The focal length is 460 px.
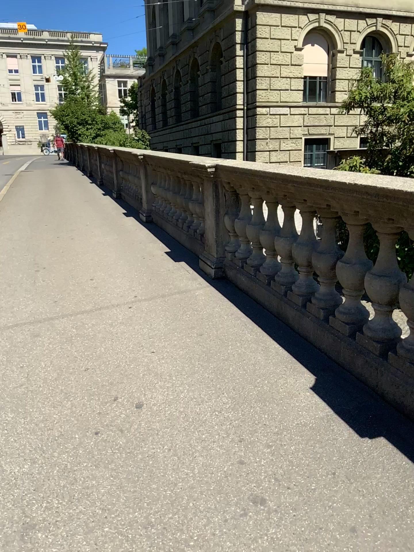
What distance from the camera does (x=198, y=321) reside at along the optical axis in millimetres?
3381

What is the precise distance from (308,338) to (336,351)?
1.14ft

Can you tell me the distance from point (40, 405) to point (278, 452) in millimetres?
1260

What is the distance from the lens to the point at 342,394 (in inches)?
92.4

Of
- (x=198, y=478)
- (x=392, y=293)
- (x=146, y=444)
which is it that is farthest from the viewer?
(x=392, y=293)

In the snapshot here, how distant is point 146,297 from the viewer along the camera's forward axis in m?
3.93

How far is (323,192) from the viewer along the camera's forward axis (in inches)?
97.7

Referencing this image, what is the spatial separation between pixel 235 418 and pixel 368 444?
0.61m

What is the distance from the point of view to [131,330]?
329 centimetres

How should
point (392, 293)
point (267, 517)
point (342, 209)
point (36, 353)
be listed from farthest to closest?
point (36, 353) > point (342, 209) > point (392, 293) > point (267, 517)

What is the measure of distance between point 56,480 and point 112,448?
0.88 ft

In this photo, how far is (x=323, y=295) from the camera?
9.39 feet

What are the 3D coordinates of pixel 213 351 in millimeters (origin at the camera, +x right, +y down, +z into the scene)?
(35, 487, 2900)

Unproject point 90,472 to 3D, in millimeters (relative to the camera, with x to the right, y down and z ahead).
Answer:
(-487, 821, 1905)

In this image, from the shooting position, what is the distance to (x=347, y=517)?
163cm

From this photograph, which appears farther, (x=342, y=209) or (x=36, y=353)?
(x=36, y=353)

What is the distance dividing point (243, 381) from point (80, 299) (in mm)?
1933

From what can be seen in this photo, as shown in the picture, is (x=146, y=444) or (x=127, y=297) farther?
(x=127, y=297)

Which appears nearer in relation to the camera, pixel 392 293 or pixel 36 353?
pixel 392 293

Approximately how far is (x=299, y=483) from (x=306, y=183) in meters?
1.60

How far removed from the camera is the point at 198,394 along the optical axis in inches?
95.7

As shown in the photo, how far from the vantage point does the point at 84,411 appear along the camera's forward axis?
233 cm

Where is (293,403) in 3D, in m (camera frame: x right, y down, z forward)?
(0.43, 0.65, 2.32)
